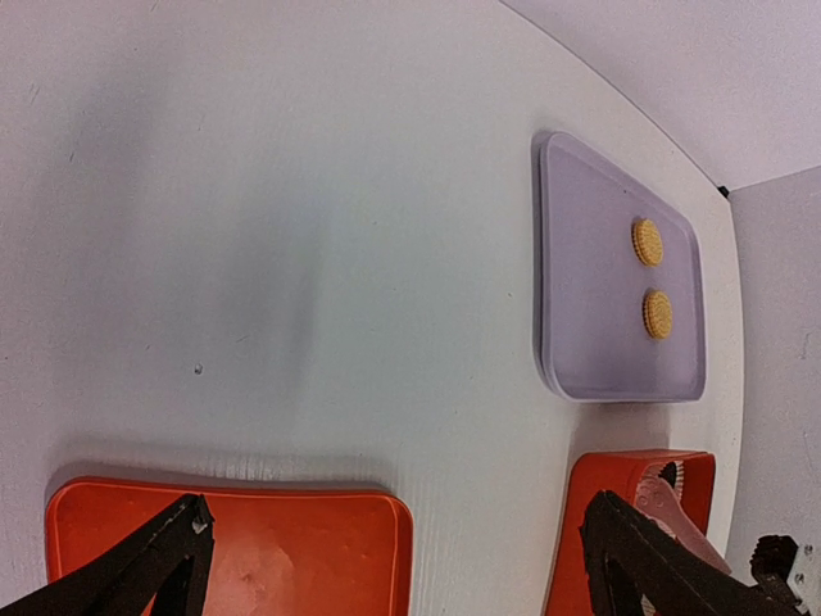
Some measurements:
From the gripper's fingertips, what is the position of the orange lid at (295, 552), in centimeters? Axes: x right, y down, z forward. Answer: (-5.2, 7.6, 10.1)
